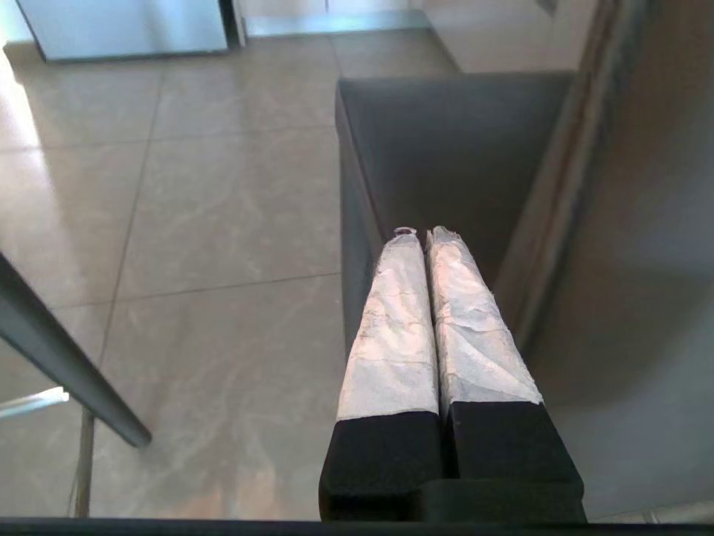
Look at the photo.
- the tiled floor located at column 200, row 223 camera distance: 114 centimetres
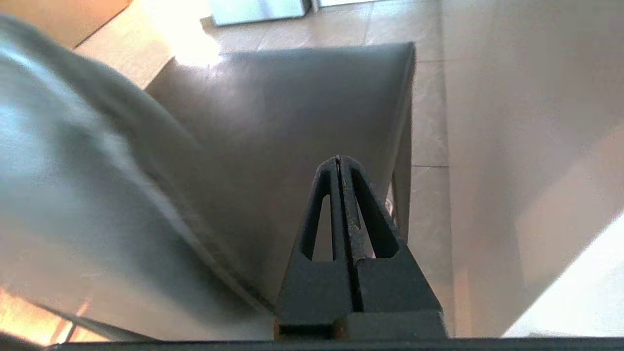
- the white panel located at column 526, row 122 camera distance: 25 centimetres
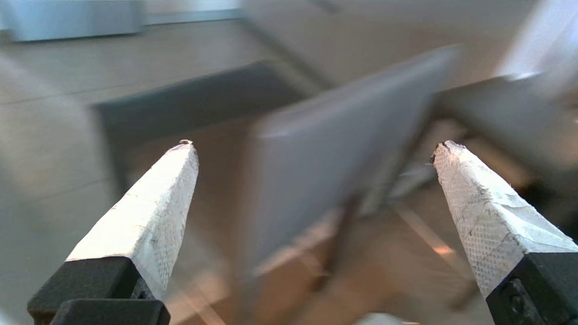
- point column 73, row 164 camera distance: 115 centimetres
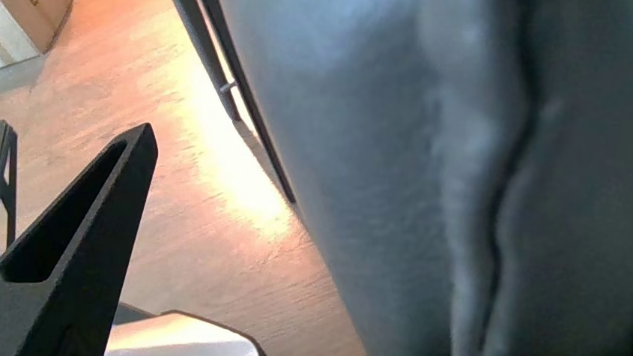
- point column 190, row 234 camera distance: 103 centimetres
